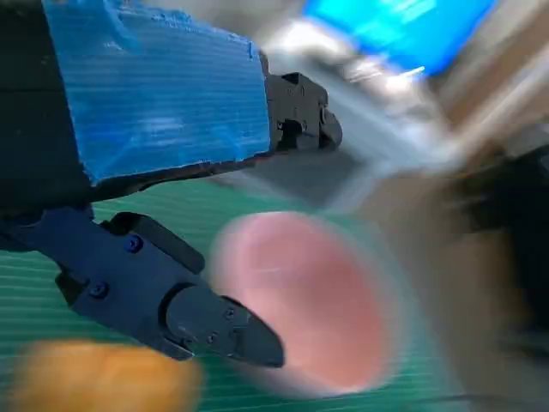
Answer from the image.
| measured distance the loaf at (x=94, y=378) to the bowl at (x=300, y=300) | 24.1cm |
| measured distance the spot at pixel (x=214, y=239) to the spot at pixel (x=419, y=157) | 91.5cm |
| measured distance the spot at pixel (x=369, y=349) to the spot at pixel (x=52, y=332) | 28.9cm |
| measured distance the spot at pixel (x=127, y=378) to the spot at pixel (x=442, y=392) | 40.7cm |
